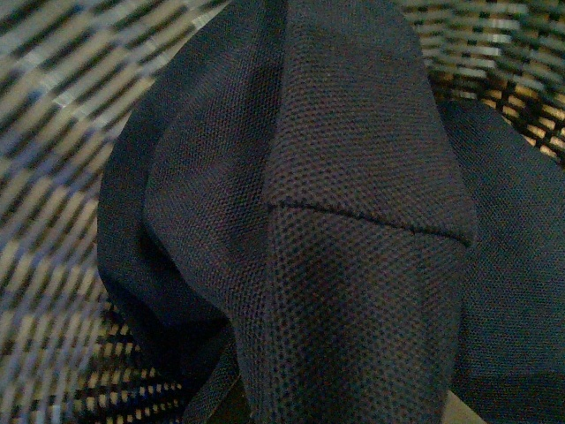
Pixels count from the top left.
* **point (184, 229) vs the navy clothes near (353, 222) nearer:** navy clothes near (353, 222)
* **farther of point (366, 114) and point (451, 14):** point (451, 14)
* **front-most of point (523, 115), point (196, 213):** point (196, 213)
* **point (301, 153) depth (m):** 0.064
